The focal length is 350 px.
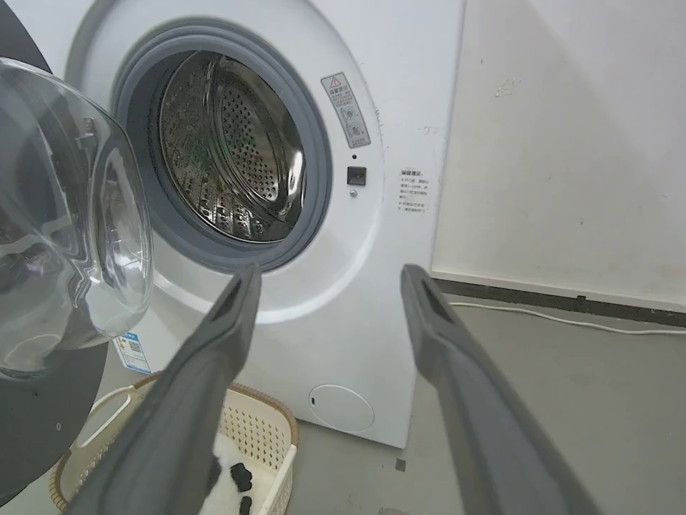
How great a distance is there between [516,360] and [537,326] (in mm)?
157

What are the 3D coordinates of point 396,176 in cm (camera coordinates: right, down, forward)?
(5.8, -8.8, 38.2)

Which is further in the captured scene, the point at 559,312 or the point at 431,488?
the point at 559,312

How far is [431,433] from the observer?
25.82 inches

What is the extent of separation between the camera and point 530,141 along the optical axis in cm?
80.5

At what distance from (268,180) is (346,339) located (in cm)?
48.4

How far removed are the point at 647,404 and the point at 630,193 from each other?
1.462ft

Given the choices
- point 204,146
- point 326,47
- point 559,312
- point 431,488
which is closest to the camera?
point 326,47

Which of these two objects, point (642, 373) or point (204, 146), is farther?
point (642, 373)

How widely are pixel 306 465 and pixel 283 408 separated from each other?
16.1 centimetres

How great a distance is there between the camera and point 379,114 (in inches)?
14.10

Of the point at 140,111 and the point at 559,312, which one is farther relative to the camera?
the point at 559,312

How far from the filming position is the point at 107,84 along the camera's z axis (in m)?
0.453

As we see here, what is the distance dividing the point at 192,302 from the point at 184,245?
3.89 inches

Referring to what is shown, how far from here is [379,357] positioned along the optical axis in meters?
0.510

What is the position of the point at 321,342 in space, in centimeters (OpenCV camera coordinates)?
(-3.3, 12.8, 52.8)

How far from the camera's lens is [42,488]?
20.65 inches

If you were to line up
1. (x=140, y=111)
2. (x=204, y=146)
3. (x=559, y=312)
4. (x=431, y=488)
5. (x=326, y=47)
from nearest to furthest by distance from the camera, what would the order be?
(x=326, y=47) < (x=140, y=111) < (x=431, y=488) < (x=204, y=146) < (x=559, y=312)

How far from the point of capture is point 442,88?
0.332m

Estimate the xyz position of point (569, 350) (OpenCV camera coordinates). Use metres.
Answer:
(0.530, 0.218, 0.842)

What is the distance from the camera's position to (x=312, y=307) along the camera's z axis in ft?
1.656

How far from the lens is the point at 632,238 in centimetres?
84.2

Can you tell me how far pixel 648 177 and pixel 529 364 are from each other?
18.99 inches
